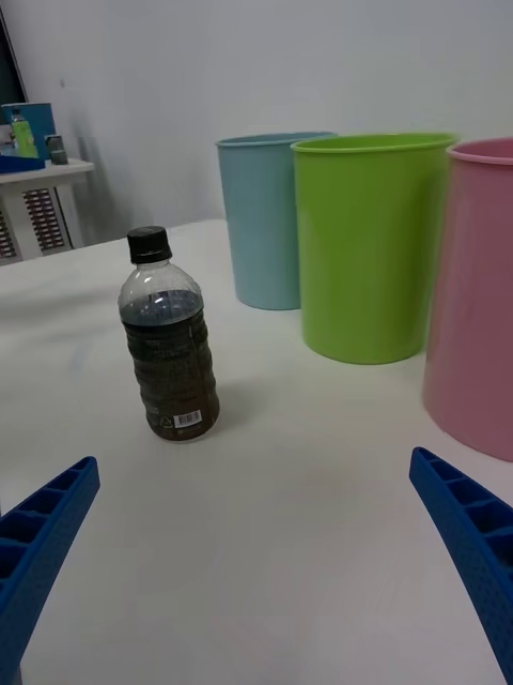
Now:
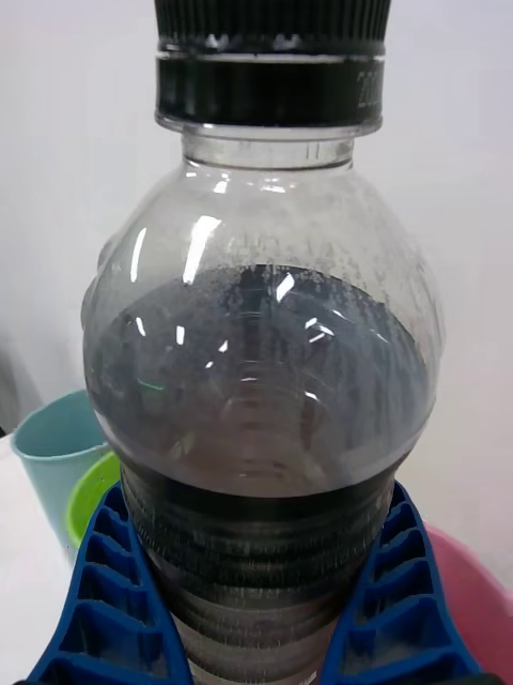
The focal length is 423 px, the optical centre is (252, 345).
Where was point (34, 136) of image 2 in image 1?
out of view
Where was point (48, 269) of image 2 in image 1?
[200, 70]
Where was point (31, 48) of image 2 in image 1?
out of view
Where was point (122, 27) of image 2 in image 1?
out of view
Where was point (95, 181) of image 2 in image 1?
out of view
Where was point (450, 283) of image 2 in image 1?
out of view
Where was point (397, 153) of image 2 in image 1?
out of view
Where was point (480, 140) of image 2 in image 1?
out of view
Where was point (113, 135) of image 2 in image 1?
out of view
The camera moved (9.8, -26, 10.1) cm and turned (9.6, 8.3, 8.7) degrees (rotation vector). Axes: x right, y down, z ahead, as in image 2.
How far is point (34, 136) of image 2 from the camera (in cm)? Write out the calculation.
Same point in image 1: out of view, so can't triangulate
Depth ≈ 71.8 cm
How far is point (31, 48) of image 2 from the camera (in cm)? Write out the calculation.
Same point in image 1: out of view, so can't triangulate
Depth ≈ 62.5 cm
